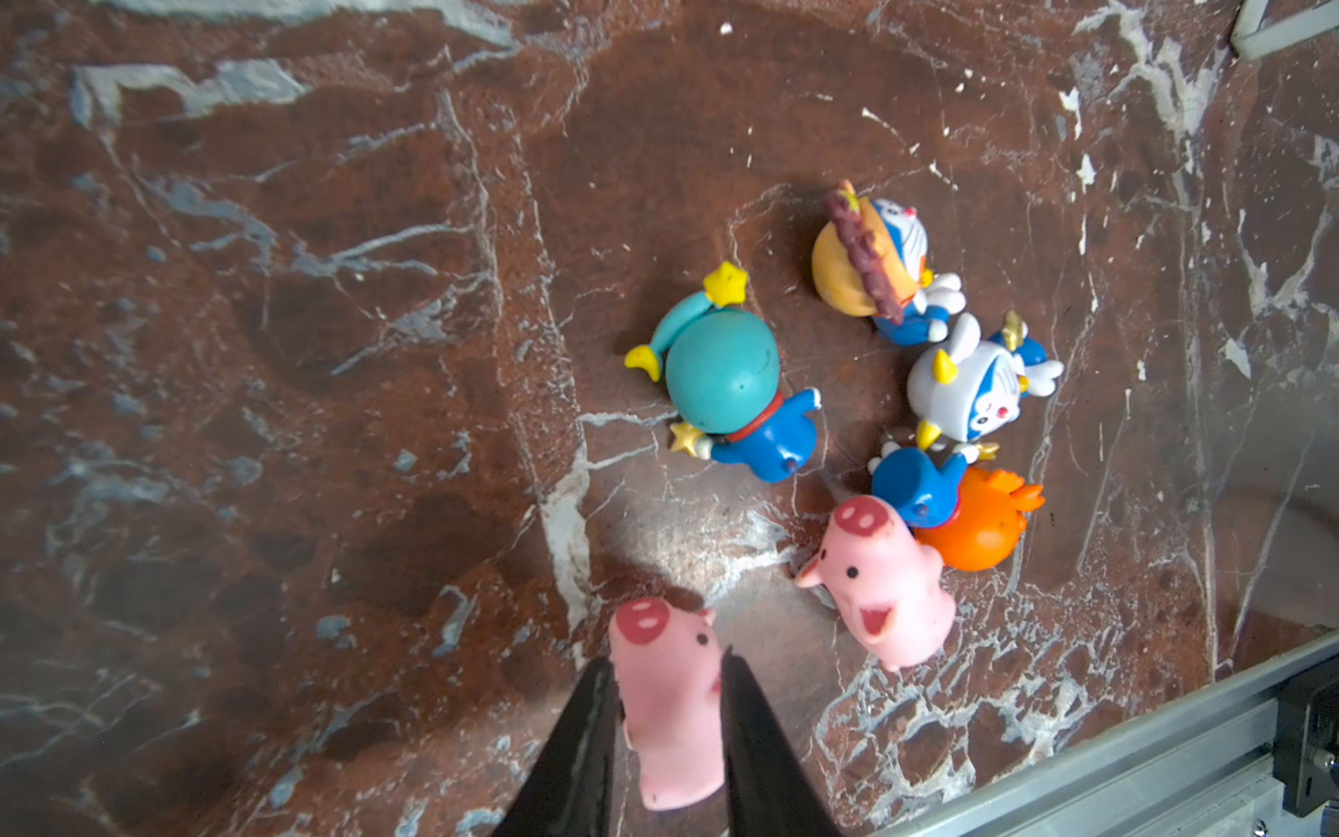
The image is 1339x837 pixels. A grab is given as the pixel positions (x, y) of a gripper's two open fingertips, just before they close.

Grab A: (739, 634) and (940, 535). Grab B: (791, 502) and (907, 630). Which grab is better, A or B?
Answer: B

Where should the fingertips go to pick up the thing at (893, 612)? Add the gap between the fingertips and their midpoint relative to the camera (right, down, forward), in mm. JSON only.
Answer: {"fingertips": [[801, 645], [902, 499]], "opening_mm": 53, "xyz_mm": [57, 44, 144]}

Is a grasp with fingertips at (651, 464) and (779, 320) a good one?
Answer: Yes

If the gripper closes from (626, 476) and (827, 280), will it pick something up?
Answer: No

